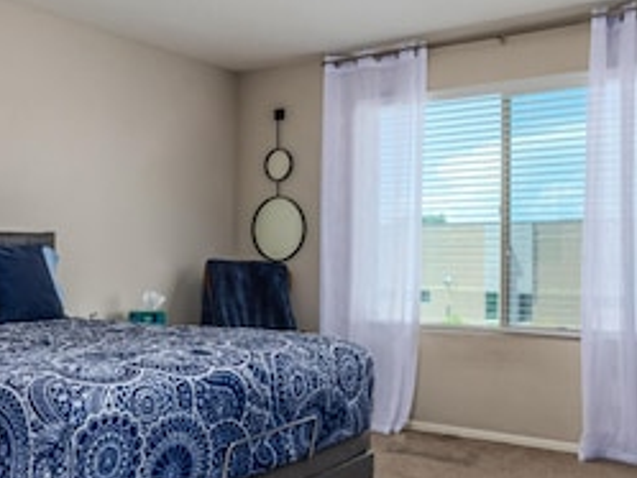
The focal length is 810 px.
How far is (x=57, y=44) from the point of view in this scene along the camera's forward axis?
4.67 m

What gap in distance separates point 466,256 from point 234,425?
2968 mm

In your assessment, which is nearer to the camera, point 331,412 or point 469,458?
point 331,412

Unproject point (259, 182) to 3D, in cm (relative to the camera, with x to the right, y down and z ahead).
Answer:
(-45, -43, 606)

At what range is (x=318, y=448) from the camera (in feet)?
10.2

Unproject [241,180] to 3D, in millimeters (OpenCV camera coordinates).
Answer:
(-600, -462, 6161)

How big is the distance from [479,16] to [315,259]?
2.02m

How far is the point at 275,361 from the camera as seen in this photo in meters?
2.89

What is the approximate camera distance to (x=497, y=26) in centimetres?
496

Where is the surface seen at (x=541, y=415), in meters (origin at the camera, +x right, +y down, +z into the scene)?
(1.31, 1.04, 4.94)

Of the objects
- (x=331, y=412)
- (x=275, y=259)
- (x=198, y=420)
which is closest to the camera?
(x=198, y=420)

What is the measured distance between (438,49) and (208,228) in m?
2.07

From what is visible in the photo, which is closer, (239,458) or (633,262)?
(239,458)

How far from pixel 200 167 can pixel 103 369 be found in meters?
3.54

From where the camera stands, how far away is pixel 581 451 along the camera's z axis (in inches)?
182

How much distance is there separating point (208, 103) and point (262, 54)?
0.57 m

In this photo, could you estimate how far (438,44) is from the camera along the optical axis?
17.3 ft

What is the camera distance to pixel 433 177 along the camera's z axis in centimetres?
538

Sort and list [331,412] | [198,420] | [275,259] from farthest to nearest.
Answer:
[275,259] > [331,412] > [198,420]

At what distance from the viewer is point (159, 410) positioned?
2354 mm

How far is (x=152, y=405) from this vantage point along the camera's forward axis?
233 cm

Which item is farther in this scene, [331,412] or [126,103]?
[126,103]

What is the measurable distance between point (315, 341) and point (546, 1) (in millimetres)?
2443
